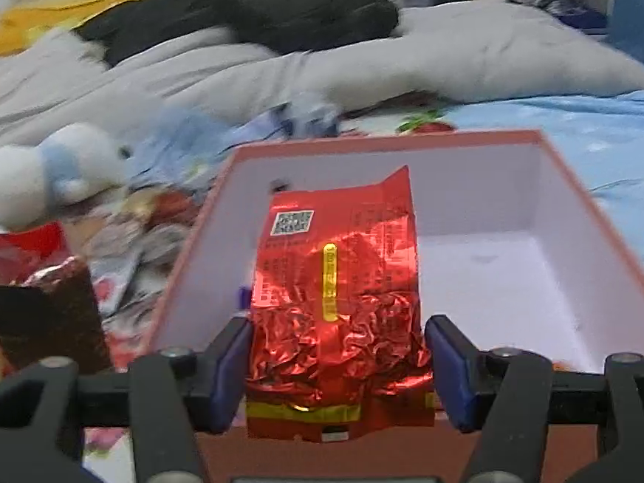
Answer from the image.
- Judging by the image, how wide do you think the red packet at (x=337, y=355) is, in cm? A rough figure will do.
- Just about 5 cm.
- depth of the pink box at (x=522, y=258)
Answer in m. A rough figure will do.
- Estimated at 0.53 m.
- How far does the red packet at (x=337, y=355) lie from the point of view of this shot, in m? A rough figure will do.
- Somewhere near 0.14 m.
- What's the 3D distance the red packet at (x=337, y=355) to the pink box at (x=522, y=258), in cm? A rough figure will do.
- Somewhere around 44 cm.
